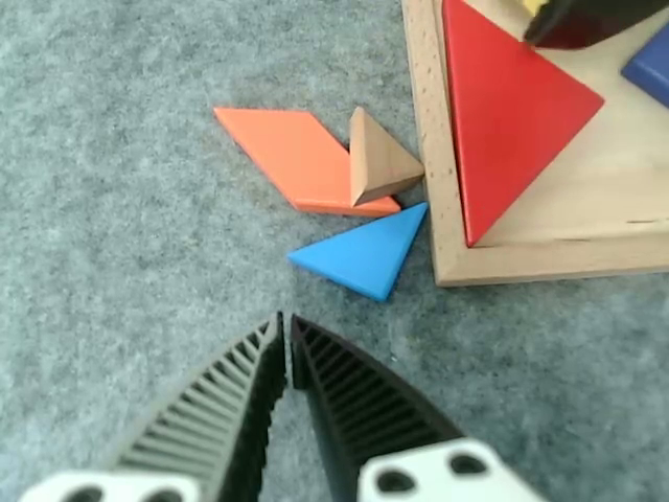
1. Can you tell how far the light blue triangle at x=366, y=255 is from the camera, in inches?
6 in
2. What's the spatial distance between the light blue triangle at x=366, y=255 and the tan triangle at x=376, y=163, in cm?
3 cm
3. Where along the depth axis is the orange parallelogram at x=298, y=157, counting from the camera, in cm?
16 cm
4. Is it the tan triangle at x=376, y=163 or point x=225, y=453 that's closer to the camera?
point x=225, y=453
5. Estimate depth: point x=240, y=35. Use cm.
18 cm
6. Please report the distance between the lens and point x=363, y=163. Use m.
0.15 m
